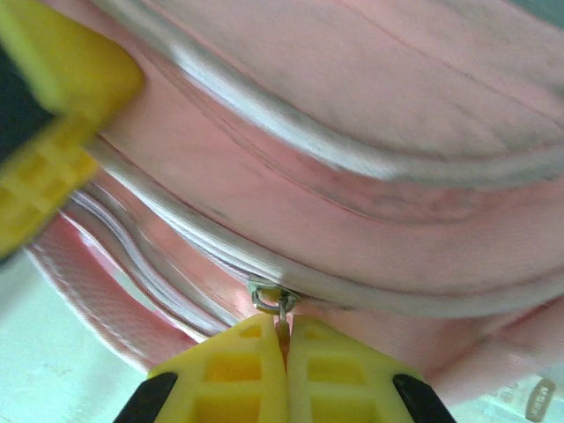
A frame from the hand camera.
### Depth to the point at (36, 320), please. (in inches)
~9.8 inches

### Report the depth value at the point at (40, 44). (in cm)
~7.4 centimetres

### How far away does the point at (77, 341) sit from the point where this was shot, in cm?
~24.0 centimetres

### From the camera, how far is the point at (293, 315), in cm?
~9.1 centimetres

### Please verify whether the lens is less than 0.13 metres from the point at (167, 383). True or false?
true

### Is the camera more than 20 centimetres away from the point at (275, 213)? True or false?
false

